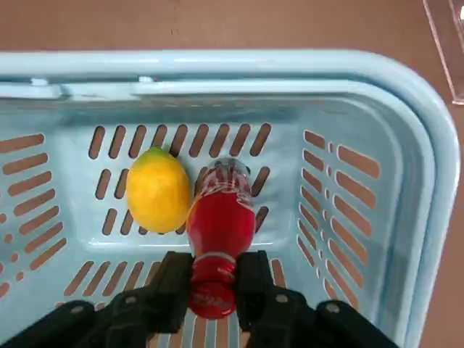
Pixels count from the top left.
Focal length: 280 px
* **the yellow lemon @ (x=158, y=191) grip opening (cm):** 6.0
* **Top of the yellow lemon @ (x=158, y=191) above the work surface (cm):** 5.7
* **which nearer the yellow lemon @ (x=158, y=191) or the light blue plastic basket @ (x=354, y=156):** light blue plastic basket
